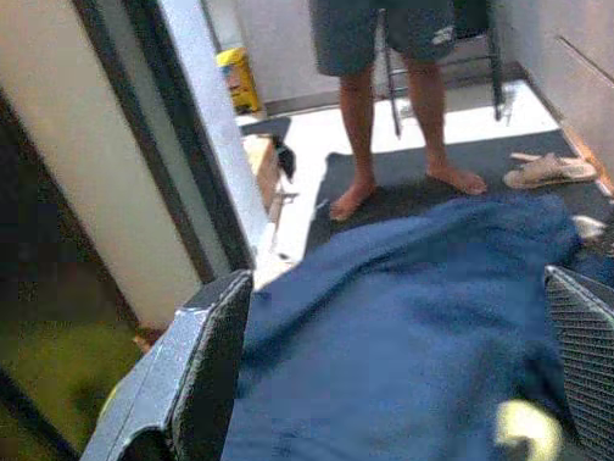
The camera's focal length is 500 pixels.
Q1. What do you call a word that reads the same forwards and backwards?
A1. A palindrome

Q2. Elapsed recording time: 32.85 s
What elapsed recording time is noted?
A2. 32.85 s

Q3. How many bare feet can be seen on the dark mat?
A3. Two

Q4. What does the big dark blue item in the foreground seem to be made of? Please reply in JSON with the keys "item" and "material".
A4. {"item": "big dark blue item", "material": "fabric"}

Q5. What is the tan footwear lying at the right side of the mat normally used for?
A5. It is worn on the foot to protect it while walking.

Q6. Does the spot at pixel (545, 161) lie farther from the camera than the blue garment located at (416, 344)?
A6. yes

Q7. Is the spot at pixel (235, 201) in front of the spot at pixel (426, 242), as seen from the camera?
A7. no

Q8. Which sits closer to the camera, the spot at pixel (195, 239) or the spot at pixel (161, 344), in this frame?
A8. the spot at pixel (161, 344)

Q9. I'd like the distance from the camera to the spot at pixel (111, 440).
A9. approximately 6.7 cm

